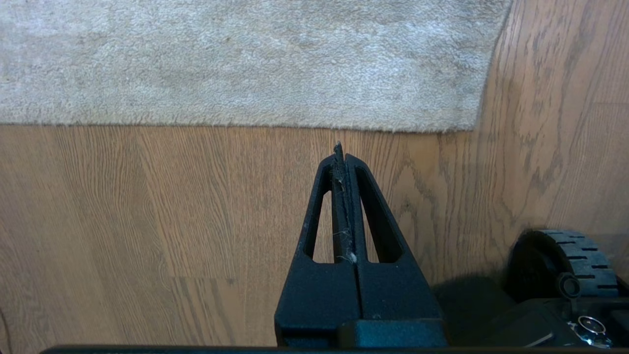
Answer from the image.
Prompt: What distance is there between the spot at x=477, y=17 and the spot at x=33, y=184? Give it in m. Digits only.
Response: 0.691

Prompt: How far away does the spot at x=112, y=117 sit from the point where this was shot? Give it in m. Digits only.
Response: 0.450

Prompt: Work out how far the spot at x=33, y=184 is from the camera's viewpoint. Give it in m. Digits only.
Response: 0.510

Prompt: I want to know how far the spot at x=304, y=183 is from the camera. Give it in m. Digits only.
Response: 0.492

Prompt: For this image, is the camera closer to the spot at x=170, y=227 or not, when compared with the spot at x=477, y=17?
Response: Nope.

